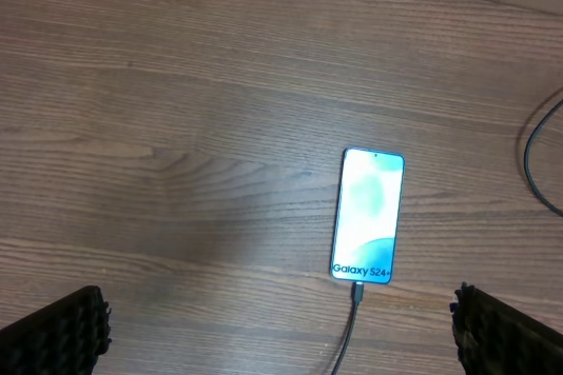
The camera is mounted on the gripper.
the phone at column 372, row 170 lateral displacement from the gripper axis (centimetres): 12.1 right
axial distance tip to the phone (centimetres): 30.8
